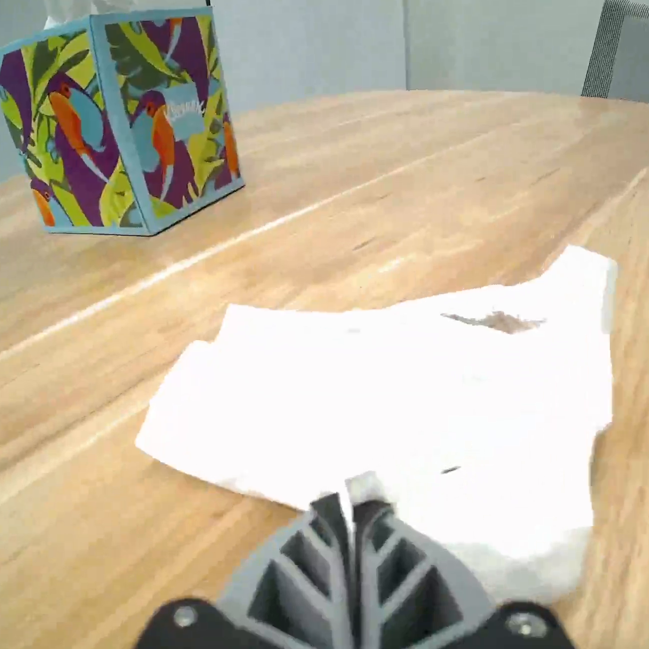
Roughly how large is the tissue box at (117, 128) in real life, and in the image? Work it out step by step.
Real size ≈ 12.7 cm
Edges: (96, 15), (137, 234)
Size in pixels = √((137 − 96)² + (234 − 15)²) = 223 px
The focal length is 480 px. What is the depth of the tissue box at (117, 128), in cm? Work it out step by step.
Distance = focal length × real size / size in pixels = 480 × 12.7 / 223 = 27.3 cm
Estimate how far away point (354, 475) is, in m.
0.116
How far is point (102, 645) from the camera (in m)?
0.097
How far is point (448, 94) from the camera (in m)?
0.789
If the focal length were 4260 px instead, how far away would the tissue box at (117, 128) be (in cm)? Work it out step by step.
Distance = focal length × real size / size in pixels = 4260 × 12.7 / 223 = 242.6 cm
